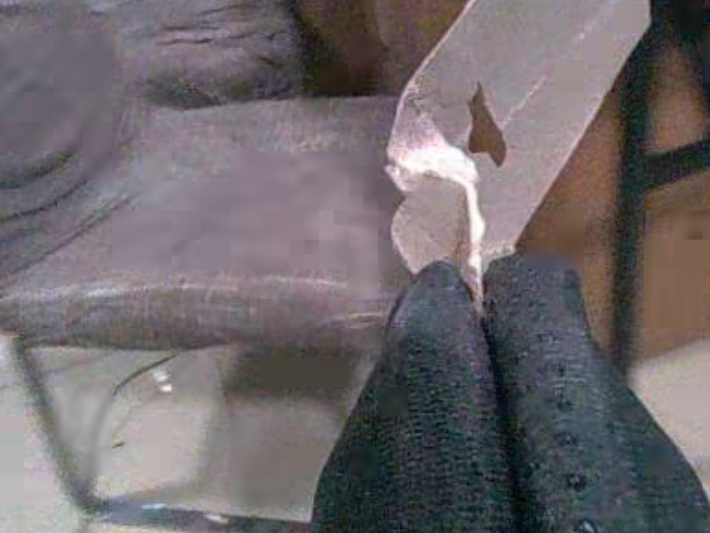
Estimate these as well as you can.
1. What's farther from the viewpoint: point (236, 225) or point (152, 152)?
point (152, 152)
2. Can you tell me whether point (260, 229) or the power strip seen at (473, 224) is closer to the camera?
Not visible
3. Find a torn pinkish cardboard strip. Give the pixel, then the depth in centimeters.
(530, 74), 12.8 centimetres
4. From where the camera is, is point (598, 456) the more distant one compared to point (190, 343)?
No
